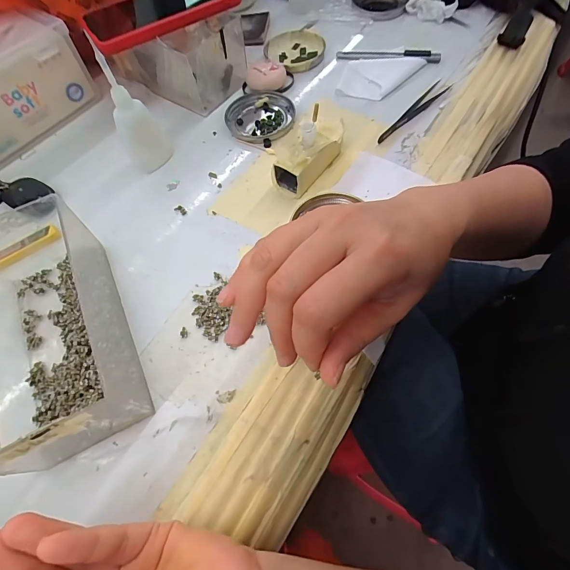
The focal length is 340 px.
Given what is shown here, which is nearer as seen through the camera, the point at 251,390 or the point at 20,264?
the point at 251,390

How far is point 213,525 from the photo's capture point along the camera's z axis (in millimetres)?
212

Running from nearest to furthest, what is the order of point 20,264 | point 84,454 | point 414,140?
point 84,454
point 20,264
point 414,140

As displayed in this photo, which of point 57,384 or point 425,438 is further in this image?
point 425,438

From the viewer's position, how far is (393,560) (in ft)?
2.634

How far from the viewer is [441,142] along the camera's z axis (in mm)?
357

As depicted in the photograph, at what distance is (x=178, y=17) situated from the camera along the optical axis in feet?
1.144

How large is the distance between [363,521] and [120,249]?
0.888m

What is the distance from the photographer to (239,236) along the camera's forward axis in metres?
0.323

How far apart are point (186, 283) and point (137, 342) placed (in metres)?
0.064

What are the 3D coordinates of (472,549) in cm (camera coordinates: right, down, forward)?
(18.9, 26.6, 34.2)

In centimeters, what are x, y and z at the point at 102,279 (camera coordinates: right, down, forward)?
(-15.5, -0.4, 28.9)

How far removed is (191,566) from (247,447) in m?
0.070

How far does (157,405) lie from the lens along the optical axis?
0.256 meters

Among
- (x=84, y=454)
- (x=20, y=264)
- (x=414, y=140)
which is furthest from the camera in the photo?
(x=414, y=140)

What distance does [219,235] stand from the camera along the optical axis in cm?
32.5

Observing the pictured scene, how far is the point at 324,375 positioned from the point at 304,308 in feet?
0.119

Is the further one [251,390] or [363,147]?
[363,147]

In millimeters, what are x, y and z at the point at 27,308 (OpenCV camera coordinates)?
(-228, 21, 301)

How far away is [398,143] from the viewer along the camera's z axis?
0.362 m

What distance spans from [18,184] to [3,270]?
0.111 m

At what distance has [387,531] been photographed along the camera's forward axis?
2.749 feet

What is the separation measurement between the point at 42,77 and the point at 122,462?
0.410 metres
